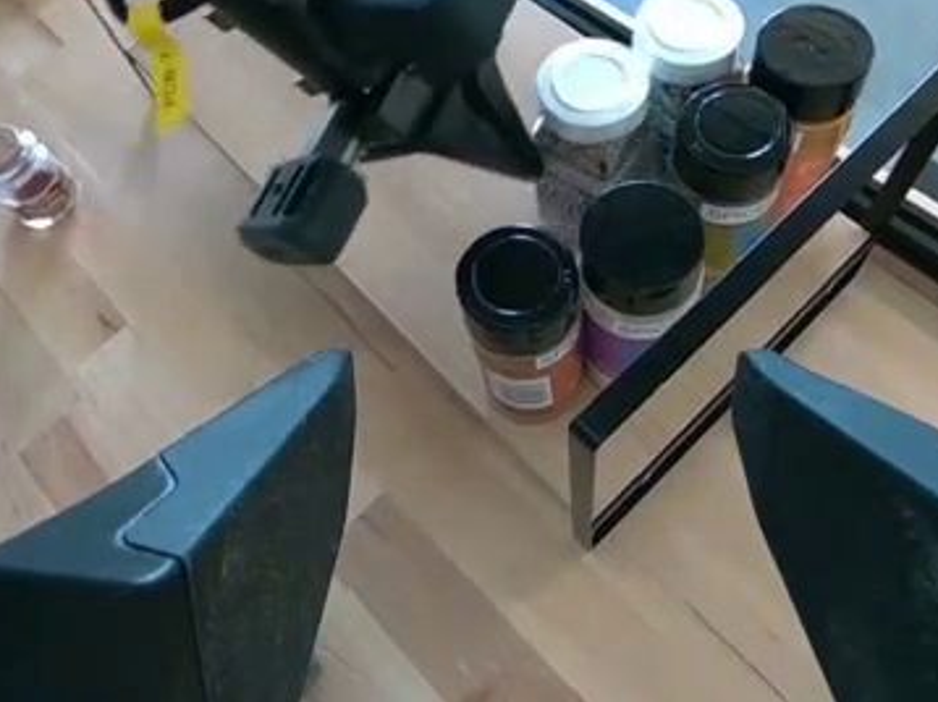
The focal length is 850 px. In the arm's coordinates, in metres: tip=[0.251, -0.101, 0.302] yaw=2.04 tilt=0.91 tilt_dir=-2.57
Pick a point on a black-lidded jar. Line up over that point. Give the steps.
Black-lidded jar: pixel (729, 155)
Spot straight below the gripper: (588, 646)
Error right in the image ≈ 0.066 m
Error up in the image ≈ 0.153 m
Image right, in the arm's axes = (cos(yaw), sin(yaw)) = (cos(2.04), sin(2.04)) = (-0.452, 0.892)
Image up, in the arm's axes = (-sin(yaw), cos(yaw)) = (-0.892, -0.452)
Move = error right * image right + error up * image up = 0.066 * (-0.452, 0.892) + 0.153 * (-0.892, -0.452) = (-0.166, -0.010) m
Goal = tip + move = (0.251, -0.101) + (-0.166, -0.010) = (0.085, -0.111) m
Length of the move = sqrt((-0.166)^2 + (-0.010)^2) = 0.166 m
Lined up before the move (within 0.02 m)? 0.166 >= 0.02, so no
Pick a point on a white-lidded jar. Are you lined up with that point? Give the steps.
White-lidded jar: pixel (590, 79)
Spot straight below the gripper: (588, 646)
Error right in the image ≈ 0.017 m
Error up in the image ≈ 0.192 m
Image right, in the arm's axes = (cos(yaw), sin(yaw)) = (cos(2.04), sin(2.04)) = (-0.452, 0.892)
Image up, in the arm's axes = (-sin(yaw), cos(yaw)) = (-0.892, -0.452)
Move = error right * image right + error up * image up = 0.017 * (-0.452, 0.892) + 0.192 * (-0.892, -0.452) = (-0.179, -0.072) m
Goal = tip + move = (0.251, -0.101) + (-0.179, -0.072) = (0.072, -0.173) m
Length of the move = sqrt((-0.179)^2 + (-0.072)^2) = 0.193 m
Lined up (within 0.02 m)? 0.193 >= 0.02, so no
